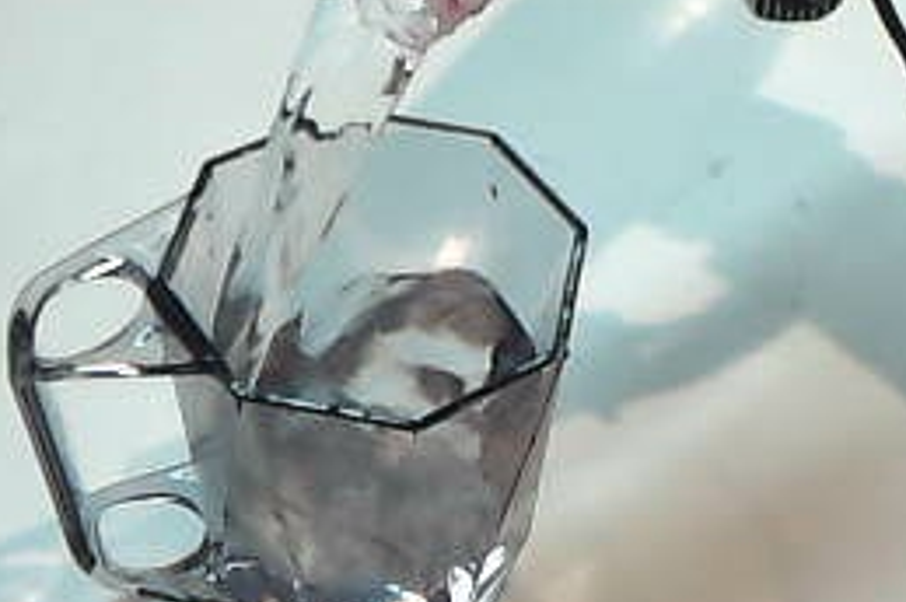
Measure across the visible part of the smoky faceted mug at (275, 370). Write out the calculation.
Physical size ≈ 9.9 cm
Edge pixels: (11, 315), (545, 427)
Apparent size = √((545 - 11)² + (427 - 315)²) = 546 px
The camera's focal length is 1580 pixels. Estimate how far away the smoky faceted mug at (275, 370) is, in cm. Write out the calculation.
Distance = focal length · physical size / apparent size = 1580 · 9.9 / 546 = 28.6 cm
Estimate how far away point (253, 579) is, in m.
0.32
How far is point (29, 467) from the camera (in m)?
0.37
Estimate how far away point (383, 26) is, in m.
0.29
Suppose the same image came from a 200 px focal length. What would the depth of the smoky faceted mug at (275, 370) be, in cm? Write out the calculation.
Distance = focal length · physical size / apparent size = 200 · 9.9 / 546 = 3.6 cm
